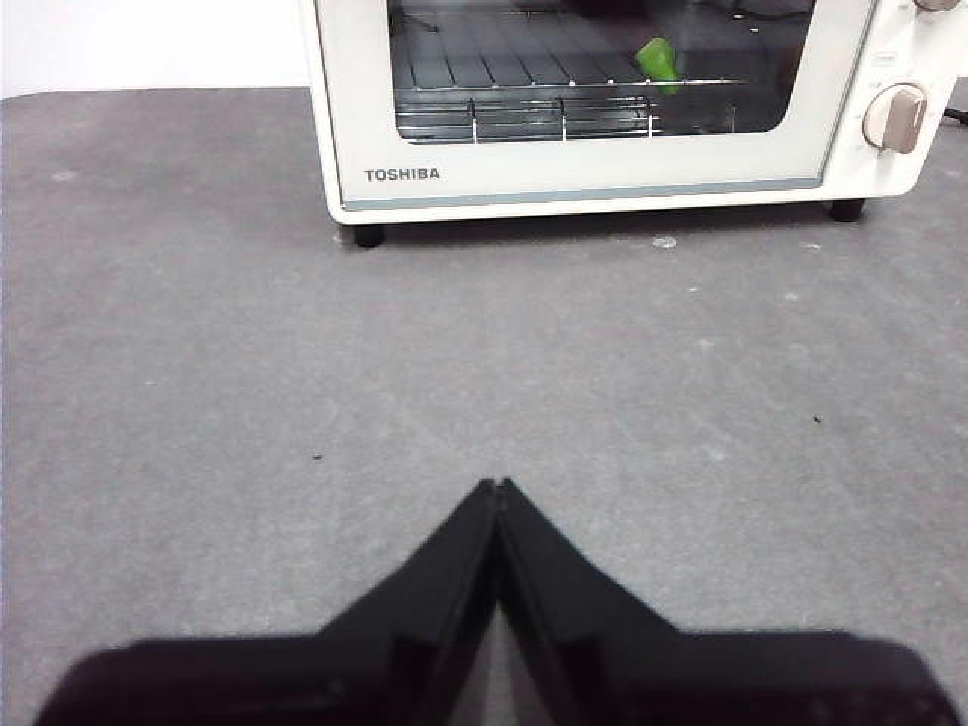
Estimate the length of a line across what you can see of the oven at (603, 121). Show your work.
True size ~ 35.4 cm
Edges: (316, 121), (938, 121)
Apparent size = 938 - 316 = 622 px
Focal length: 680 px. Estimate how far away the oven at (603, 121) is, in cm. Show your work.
Distance from the camera = focal length * true size / apparent size = 680 * 35.4 / 622 = 38.7 cm
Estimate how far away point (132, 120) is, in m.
0.601
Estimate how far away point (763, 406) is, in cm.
31.5
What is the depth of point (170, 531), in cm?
25.5
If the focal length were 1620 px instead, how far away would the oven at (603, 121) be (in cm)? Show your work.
Distance from the camera = focal length * true size / apparent size = 1620 * 35.4 / 622 = 92.2 cm
